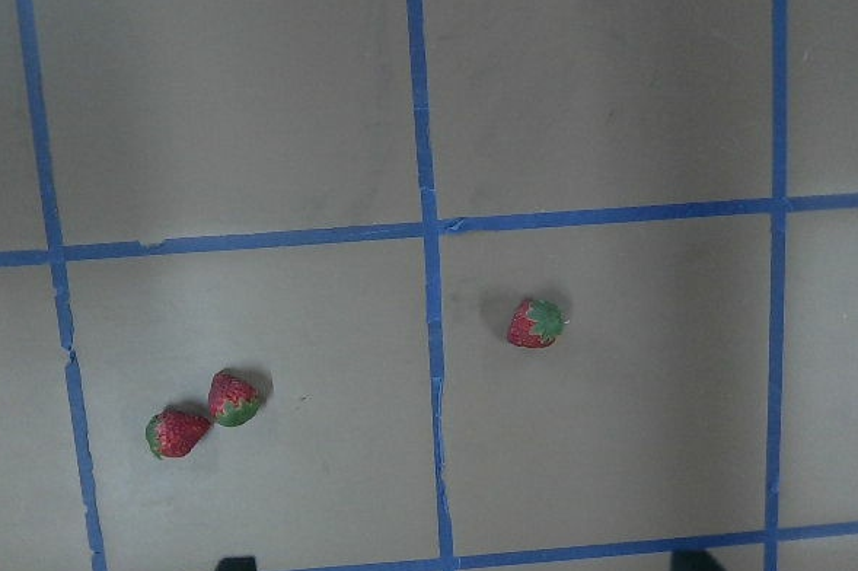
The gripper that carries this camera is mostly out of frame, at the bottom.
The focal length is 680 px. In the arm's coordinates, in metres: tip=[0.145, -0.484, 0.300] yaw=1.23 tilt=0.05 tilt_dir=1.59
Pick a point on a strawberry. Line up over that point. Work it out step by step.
Strawberry: at (538, 324)
Spot straight below the gripper: (409, 372)
Offset right in the image: about 0.082 m
Offset up in the image: about 0.034 m
Image right, in the arm's axes = (cos(yaw), sin(yaw)) = (cos(1.23), sin(1.23)) = (0.334, 0.942)
Image up, in the arm's axes = (-sin(yaw), cos(yaw)) = (-0.942, 0.334)
Move = offset right * image right + offset up * image up = 0.082 * (0.334, 0.942) + 0.034 * (-0.942, 0.334) = (-0.005, 0.089) m
Goal = tip + move = (0.145, -0.484) + (-0.005, 0.089) = (0.140, -0.395) m
Length of the move = sqrt((-0.005)^2 + 0.089^2) = 0.089 m
Lined up before the move (within 0.02 m)? 0.089 >= 0.02, so no
